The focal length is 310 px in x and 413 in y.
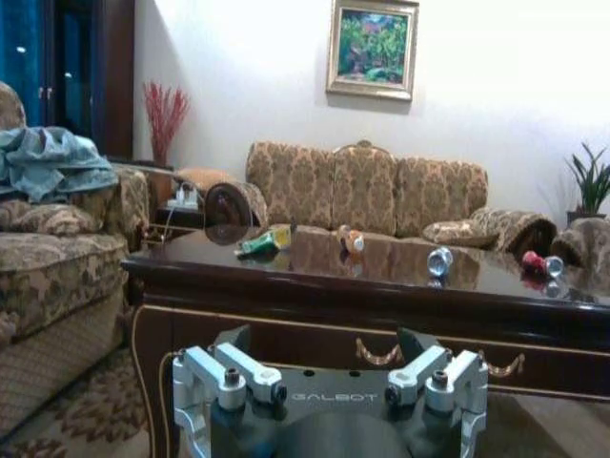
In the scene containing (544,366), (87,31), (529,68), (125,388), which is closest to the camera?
(544,366)

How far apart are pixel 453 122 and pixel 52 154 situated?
9.502ft

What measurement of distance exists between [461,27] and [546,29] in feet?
2.44

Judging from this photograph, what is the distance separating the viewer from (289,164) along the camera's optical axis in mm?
2586

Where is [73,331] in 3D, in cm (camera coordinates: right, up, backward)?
(-88.8, -28.6, -115.9)

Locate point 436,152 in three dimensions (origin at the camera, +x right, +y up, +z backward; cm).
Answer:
(117.4, 54.4, -285.2)

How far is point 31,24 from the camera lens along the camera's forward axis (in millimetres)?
2425

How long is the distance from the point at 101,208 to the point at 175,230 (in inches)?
26.97

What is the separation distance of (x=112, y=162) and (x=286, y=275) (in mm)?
1898

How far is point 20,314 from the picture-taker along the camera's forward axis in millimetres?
896

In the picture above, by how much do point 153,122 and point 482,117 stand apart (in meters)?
2.93

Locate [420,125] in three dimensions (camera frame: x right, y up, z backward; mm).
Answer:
(1030, 727, -2843)

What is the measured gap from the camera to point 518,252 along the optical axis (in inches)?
76.84

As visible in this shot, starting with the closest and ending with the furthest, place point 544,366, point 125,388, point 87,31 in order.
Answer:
point 544,366 < point 125,388 < point 87,31

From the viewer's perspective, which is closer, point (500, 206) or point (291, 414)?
point (291, 414)

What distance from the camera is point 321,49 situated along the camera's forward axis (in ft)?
9.22

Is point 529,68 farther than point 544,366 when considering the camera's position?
Yes

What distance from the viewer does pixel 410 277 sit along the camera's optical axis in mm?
861

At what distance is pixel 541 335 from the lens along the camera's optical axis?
802mm

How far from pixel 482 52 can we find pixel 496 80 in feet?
0.75

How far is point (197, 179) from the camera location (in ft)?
7.77

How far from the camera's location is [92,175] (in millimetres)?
1390
